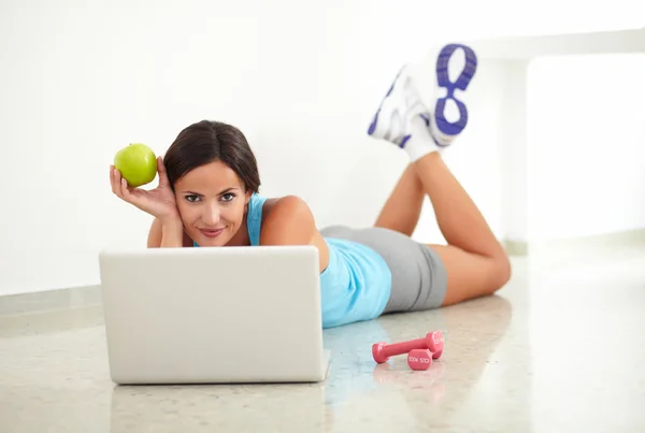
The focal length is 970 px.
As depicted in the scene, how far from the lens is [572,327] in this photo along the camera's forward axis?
98.5 inches

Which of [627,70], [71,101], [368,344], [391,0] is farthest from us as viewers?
[627,70]

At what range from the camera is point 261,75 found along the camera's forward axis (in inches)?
125

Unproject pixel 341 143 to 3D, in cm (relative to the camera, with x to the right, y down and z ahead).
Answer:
(7, -25, 338)

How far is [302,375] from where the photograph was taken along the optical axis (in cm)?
197

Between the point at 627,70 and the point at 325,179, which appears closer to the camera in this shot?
the point at 325,179

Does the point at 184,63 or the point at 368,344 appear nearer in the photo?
the point at 368,344

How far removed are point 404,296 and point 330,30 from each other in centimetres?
106

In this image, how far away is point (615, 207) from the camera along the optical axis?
4117mm

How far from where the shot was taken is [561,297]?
9.57ft

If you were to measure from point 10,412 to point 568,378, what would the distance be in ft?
3.66

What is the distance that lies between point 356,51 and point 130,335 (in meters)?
1.72

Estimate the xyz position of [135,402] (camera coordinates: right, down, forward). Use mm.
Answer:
(-365, 364, 1909)

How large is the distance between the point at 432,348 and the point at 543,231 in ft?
6.22

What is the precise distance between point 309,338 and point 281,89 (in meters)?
1.45

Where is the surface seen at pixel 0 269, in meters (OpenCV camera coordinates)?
(-0.92, 0.15, 2.79)

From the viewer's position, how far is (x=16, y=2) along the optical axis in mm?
2738

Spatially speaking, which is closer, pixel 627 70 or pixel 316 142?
pixel 316 142

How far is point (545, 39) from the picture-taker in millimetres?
3305

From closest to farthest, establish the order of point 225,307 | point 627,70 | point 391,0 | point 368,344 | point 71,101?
point 225,307 → point 368,344 → point 71,101 → point 391,0 → point 627,70

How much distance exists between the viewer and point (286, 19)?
127 inches

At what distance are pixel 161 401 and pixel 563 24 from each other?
2588 millimetres

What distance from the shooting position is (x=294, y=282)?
190 cm
